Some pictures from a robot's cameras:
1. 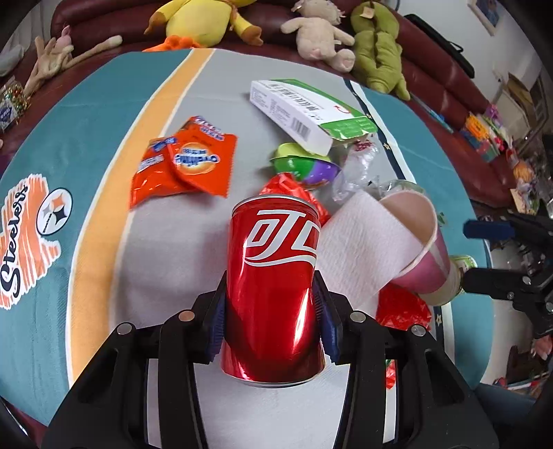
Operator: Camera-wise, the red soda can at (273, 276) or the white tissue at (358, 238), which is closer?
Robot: The red soda can.
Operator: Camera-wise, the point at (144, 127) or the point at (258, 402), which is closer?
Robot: The point at (258, 402).
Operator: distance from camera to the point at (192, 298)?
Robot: Approximately 13.7 centimetres.
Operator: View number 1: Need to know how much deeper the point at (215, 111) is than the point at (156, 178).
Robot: Approximately 8.9 centimetres.
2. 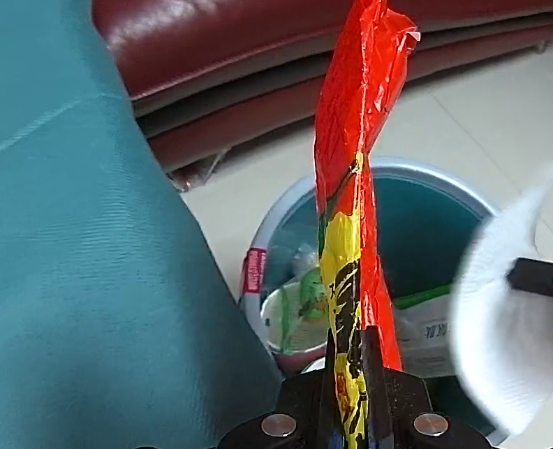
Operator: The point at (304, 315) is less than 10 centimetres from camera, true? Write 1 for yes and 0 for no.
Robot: 0
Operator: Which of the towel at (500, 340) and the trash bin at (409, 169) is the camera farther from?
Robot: The trash bin.
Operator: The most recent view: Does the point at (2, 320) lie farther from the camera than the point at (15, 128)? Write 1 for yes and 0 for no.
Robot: 0
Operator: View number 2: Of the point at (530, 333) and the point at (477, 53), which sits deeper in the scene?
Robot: The point at (477, 53).
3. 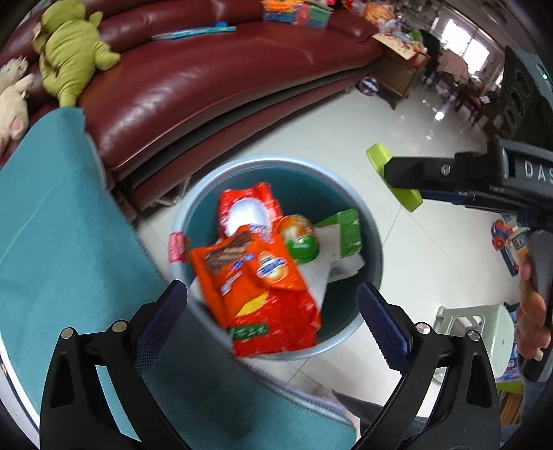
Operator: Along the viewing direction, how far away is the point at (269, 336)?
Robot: Approximately 16.5 centimetres.
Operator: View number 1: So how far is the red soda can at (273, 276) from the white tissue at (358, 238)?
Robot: Approximately 7.9 centimetres.
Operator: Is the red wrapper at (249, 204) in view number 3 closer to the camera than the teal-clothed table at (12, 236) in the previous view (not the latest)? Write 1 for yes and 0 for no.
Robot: 0
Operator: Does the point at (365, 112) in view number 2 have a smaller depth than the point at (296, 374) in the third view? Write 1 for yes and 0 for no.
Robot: 1
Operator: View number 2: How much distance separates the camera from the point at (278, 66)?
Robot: Approximately 58.1 centimetres.
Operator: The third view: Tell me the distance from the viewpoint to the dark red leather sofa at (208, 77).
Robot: Approximately 39.0 centimetres.
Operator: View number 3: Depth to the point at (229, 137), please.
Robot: Approximately 60.2 centimetres.
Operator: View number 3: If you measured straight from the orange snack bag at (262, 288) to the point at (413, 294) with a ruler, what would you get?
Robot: Approximately 76.9 centimetres.
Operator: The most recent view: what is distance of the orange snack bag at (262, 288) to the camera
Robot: Approximately 19.1 centimetres.
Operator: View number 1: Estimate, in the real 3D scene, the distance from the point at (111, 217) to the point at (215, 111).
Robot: Approximately 17.7 centimetres.
